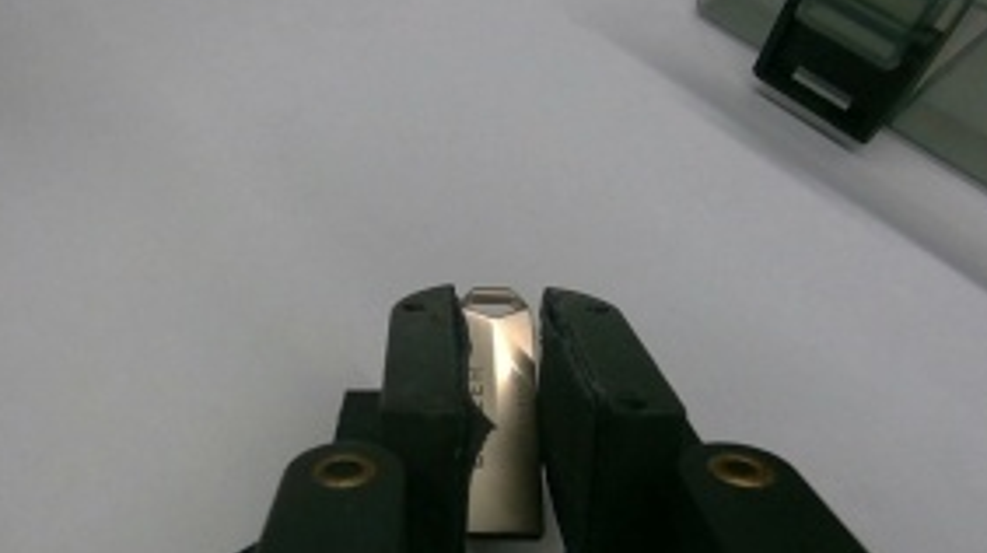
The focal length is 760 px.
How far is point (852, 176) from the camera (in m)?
0.15
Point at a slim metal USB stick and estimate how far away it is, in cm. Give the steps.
Pixel: (502, 414)
Edges: (500, 288), (504, 536)
Size in pixels = sqrt((504 - 500)^2 + (536 - 288)^2) = 248 px
Actual size: about 3.1 cm
Depth = focal length * actual size / size in pixels = 760 * 3.1 / 248 = 9.5 cm
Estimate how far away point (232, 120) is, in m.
0.15
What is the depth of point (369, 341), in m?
0.13
